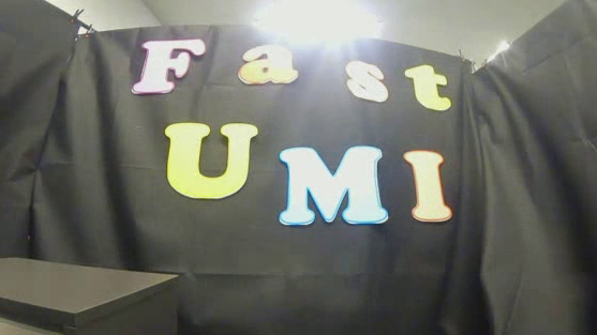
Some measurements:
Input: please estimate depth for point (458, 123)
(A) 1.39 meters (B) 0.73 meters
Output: A
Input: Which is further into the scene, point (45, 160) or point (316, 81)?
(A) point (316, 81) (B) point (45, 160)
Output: A
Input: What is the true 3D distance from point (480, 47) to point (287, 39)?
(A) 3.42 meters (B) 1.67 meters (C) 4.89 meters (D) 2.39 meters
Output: D
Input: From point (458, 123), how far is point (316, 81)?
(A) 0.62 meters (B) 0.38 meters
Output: A
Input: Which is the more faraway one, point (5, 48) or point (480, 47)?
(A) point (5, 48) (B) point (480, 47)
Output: B
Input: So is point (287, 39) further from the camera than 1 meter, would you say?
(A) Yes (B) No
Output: A
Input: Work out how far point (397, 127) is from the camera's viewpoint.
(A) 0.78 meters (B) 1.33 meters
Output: B
